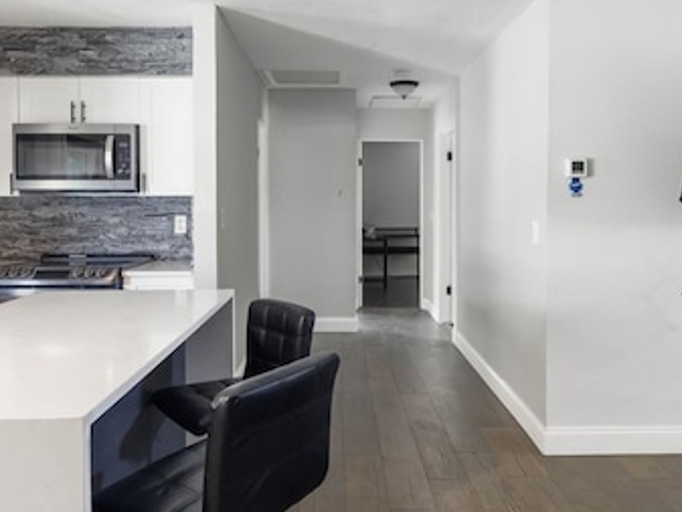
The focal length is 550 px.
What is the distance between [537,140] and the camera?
9.46 ft

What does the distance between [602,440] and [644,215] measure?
1158 mm

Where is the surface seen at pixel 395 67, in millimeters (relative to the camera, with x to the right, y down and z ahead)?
(447, -1544, 4378)

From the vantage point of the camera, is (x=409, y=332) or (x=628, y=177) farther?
(x=409, y=332)

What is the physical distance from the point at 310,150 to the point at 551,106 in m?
2.85

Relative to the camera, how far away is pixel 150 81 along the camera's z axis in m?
3.41

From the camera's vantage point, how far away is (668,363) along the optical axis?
2851 mm

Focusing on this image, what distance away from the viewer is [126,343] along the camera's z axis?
5.10ft

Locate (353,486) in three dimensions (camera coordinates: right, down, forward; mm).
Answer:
(56, 1019, 2569)

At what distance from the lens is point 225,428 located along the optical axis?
115 centimetres

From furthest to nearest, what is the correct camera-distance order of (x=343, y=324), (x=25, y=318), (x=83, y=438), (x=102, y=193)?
(x=343, y=324), (x=102, y=193), (x=25, y=318), (x=83, y=438)

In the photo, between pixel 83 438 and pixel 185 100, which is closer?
pixel 83 438

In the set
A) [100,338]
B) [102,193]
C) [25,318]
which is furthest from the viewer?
[102,193]

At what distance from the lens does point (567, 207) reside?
2.78 m

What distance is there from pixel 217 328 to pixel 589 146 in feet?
6.62

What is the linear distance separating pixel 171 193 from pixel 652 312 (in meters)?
2.83

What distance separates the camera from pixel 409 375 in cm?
414

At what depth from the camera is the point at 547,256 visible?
9.26ft

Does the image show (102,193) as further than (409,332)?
No

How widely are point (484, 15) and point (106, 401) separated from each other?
2.93m

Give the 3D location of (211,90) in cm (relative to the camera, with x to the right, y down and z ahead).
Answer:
(-73, -95, 306)

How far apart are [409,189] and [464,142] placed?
479 centimetres

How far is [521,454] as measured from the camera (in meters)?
2.89
